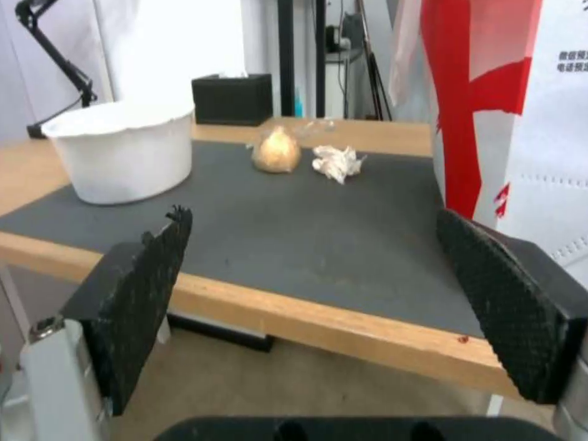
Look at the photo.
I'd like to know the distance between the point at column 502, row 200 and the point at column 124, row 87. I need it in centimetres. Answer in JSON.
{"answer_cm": 119.4}

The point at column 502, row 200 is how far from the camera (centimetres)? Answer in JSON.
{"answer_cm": 25.0}

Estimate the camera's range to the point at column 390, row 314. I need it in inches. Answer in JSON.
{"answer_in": 11.1}

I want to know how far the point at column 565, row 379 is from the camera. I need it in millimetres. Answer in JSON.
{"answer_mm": 74}

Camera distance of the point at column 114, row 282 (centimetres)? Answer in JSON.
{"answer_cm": 8.0}

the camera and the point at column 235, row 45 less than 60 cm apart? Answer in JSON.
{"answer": false}

